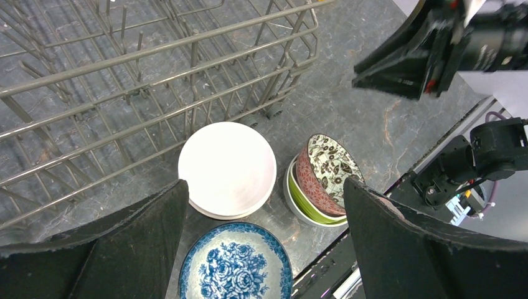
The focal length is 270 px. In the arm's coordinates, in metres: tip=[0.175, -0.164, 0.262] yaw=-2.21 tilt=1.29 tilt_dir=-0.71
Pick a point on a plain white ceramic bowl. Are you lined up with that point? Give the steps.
Plain white ceramic bowl: at (226, 162)
Going straight down, the gripper lands at: (227, 223)
Error right in the image ≈ -0.007 m
Error up in the image ≈ 0.067 m
Image right, in the arm's axes = (cos(yaw), sin(yaw)) = (cos(-2.21), sin(-2.21)) = (-0.597, -0.803)
Image up, in the arm's axes = (-sin(yaw), cos(yaw)) = (0.803, -0.597)
Move = error right × image right + error up × image up = -0.007 × (-0.597, -0.803) + 0.067 × (0.803, -0.597) = (0.058, -0.034) m
Goal = tip + move = (0.175, -0.164) + (0.058, -0.034) = (0.233, -0.198) m
Distance to move = √(0.058² + (-0.034)²) = 0.067 m
Lined up (within 0.02 m)? 0.067 ≥ 0.02, so no
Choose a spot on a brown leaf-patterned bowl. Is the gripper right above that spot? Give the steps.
Brown leaf-patterned bowl: at (327, 165)
Going straight down, the gripper lands at: (227, 223)
Error right in the image ≈ 0.152 m
Error up in the image ≈ 0.098 m
Image right, in the arm's axes = (cos(yaw), sin(yaw)) = (cos(-2.21), sin(-2.21)) = (-0.597, -0.803)
Image up, in the arm's axes = (-sin(yaw), cos(yaw)) = (0.803, -0.597)
Move = error right × image right + error up × image up = 0.152 × (-0.597, -0.803) + 0.098 × (0.803, -0.597) = (-0.012, -0.181) m
Goal = tip + move = (0.175, -0.164) + (-0.012, -0.181) = (0.163, -0.345) m
Distance to move = √((-0.012)² + (-0.181)²) = 0.181 m
Lined up (within 0.02 m)? 0.181 ≥ 0.02, so no
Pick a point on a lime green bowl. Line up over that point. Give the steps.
Lime green bowl: at (305, 205)
Going straight down, the gripper lands at: (227, 223)
Error right in the image ≈ 0.102 m
Error up in the image ≈ 0.029 m
Image right, in the arm's axes = (cos(yaw), sin(yaw)) = (cos(-2.21), sin(-2.21)) = (-0.597, -0.803)
Image up, in the arm's axes = (-sin(yaw), cos(yaw)) = (0.803, -0.597)
Move = error right × image right + error up × image up = 0.102 × (-0.597, -0.803) + 0.029 × (0.803, -0.597) = (-0.038, -0.099) m
Goal = tip + move = (0.175, -0.164) + (-0.038, -0.099) = (0.137, -0.263) m
Distance to move = √((-0.038)² + (-0.099)²) = 0.106 m
Already lined up (within 0.02 m)? 0.106 ≥ 0.02, so no
